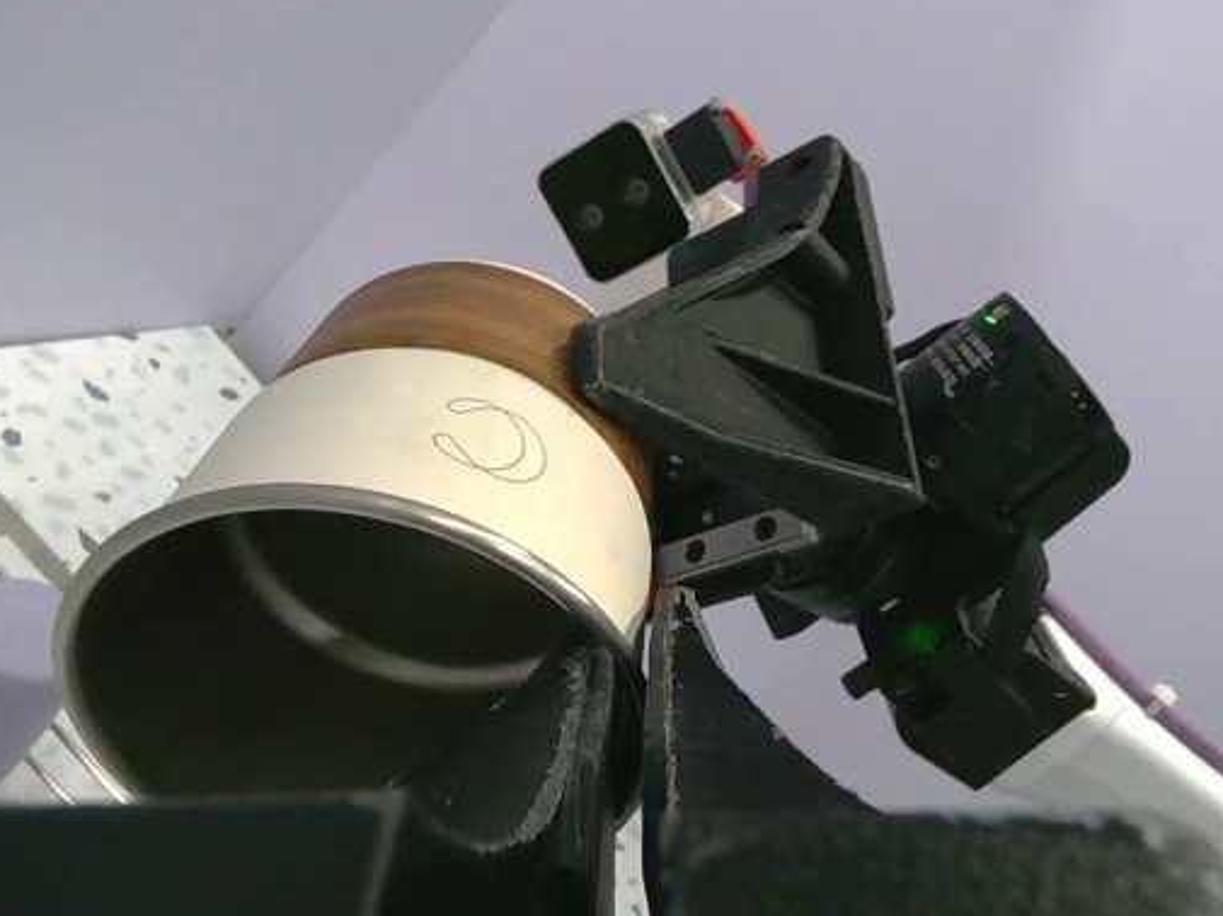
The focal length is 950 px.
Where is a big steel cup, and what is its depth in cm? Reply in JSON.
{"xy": [417, 510], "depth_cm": 10.9}
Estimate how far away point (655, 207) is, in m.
0.291
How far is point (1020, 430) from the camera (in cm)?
28.3
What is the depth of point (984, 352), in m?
0.285
